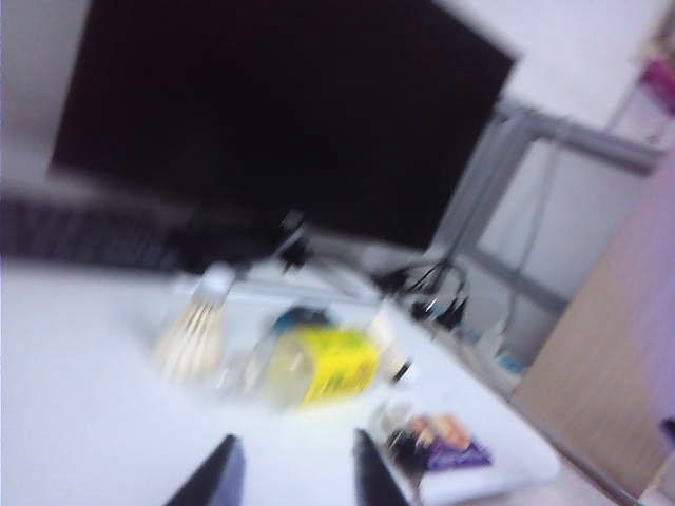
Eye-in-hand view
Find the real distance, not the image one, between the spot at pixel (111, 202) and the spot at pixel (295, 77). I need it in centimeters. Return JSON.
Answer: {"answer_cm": 27.3}
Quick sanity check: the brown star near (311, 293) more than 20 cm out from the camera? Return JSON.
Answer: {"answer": null}
